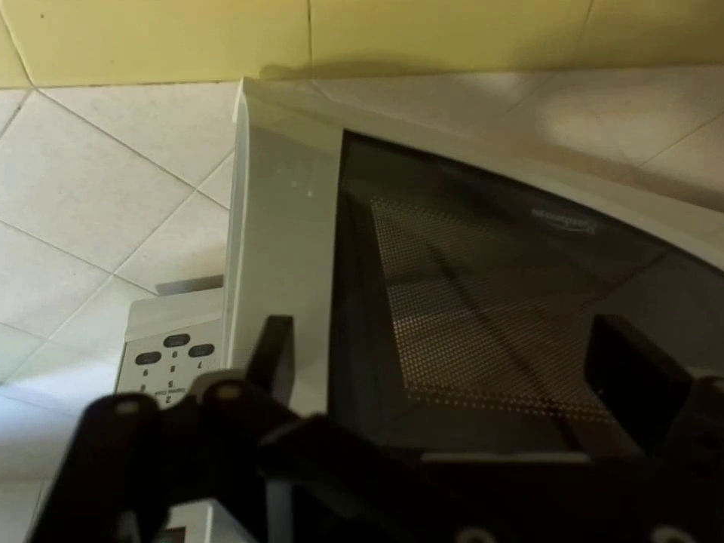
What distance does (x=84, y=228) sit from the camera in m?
0.378

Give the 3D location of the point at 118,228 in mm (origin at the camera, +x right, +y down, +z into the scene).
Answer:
(-172, -31, 382)

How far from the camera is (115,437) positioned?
9.6cm

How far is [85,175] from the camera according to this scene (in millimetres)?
348

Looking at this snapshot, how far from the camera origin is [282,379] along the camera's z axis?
0.135 meters

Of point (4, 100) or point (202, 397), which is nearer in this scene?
point (202, 397)

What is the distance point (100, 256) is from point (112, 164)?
88 mm

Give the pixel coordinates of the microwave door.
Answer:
(473, 280)

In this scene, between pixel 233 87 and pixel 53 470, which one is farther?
pixel 53 470

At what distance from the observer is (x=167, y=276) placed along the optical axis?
0.424m

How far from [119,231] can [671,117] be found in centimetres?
38.2

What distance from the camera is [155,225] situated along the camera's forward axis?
1.266 ft

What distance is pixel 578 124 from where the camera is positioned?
1.216 ft

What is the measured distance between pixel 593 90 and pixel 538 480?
1.054 ft

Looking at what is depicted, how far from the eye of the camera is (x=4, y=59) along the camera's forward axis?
0.288 m

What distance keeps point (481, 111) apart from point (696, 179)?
18.4 centimetres

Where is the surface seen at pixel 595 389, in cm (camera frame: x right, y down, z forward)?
(6.7, 3.4, 16.2)

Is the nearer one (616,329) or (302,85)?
(616,329)
